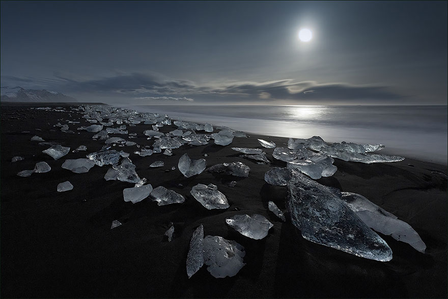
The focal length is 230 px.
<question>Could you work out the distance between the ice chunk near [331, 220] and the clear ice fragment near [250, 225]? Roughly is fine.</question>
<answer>0.7 m</answer>
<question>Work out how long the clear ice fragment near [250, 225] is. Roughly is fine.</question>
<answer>0.4 m</answer>
